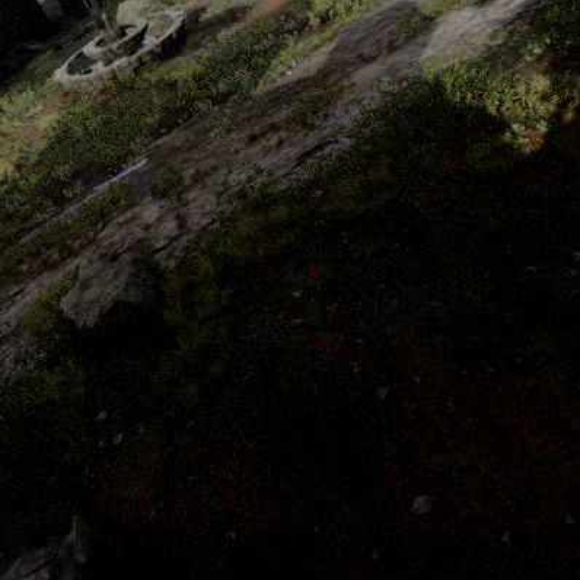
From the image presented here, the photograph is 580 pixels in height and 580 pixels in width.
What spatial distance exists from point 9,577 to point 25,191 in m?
7.83

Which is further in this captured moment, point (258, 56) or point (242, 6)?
point (242, 6)

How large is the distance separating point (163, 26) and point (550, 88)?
1100 cm

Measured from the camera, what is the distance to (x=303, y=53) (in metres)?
8.92

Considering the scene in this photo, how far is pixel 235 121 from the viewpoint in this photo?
26.5ft

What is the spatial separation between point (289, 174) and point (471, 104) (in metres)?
2.46

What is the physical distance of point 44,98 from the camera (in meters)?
13.5

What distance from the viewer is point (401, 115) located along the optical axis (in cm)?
673

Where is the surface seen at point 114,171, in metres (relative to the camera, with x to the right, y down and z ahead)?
(-3.33, -2.25, 8.25)

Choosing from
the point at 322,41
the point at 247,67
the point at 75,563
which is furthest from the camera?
the point at 247,67

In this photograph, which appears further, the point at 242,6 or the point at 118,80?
the point at 242,6

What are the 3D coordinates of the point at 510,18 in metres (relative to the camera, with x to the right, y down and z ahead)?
(3.43, -4.30, 7.30)

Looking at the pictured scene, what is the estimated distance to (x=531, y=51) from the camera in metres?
6.85

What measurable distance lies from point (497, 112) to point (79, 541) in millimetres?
6515

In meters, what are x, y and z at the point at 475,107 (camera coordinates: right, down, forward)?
(2.42, -2.45, 6.24)

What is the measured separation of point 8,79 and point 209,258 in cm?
1974

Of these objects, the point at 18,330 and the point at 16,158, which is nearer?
the point at 18,330

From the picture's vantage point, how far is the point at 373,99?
7153 millimetres

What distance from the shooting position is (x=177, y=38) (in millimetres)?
11934

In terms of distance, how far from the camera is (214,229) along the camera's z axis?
632cm

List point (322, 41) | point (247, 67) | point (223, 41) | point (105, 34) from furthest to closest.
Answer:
point (105, 34) → point (223, 41) → point (247, 67) → point (322, 41)

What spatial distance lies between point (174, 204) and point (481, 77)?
4.70m

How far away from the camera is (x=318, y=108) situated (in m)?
7.42
